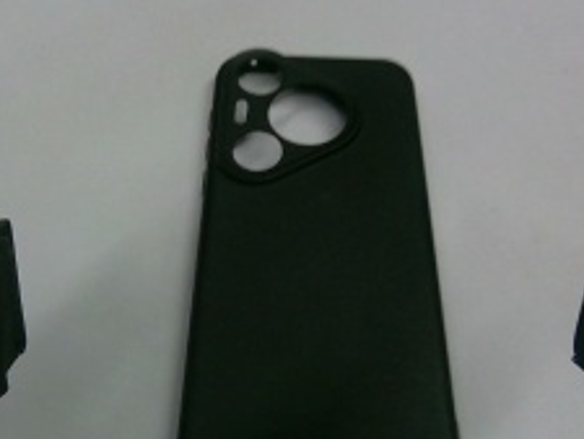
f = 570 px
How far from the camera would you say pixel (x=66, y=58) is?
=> 0.233 meters.
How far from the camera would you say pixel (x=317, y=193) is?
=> 0.194 meters.
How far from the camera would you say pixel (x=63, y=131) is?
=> 0.214 meters.
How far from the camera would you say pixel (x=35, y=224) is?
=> 0.192 meters.
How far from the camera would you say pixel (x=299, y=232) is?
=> 0.186 meters.
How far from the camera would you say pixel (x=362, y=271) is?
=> 0.181 meters.
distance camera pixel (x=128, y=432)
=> 0.161 meters.
